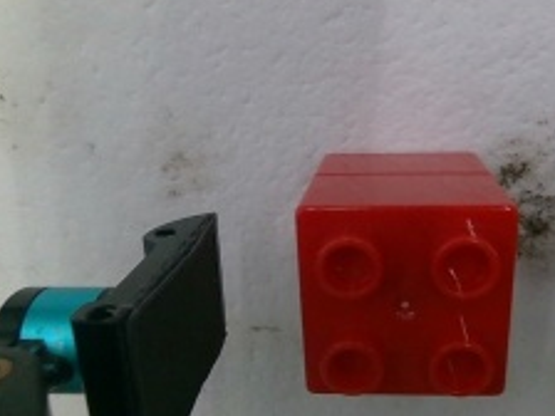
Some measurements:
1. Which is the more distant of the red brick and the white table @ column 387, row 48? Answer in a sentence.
In this photo, of the red brick and the white table, the more distant one is the white table.
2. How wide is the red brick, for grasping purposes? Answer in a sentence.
The width across the red brick works out to 3.0 centimeters.
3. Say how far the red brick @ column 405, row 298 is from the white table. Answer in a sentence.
The straight-line distance between the red brick and the white table is 5.2 centimeters.
